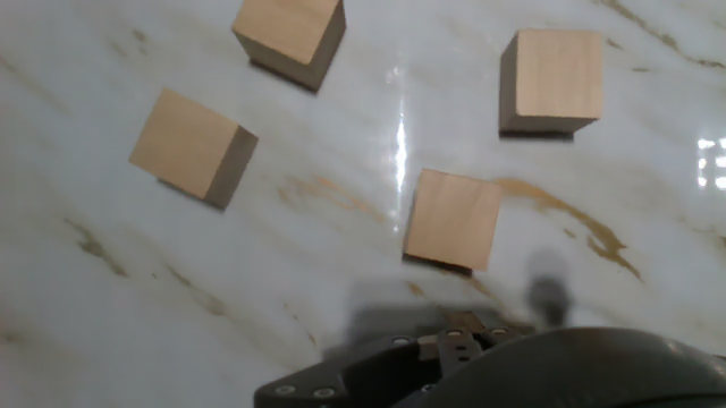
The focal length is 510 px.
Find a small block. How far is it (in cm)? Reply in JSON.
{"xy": [452, 226], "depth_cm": 29.4}
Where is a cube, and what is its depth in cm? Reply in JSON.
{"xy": [288, 32], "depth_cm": 30.2}
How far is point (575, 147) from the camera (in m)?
0.34
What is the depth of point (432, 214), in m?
0.29
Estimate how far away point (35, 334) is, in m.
0.34
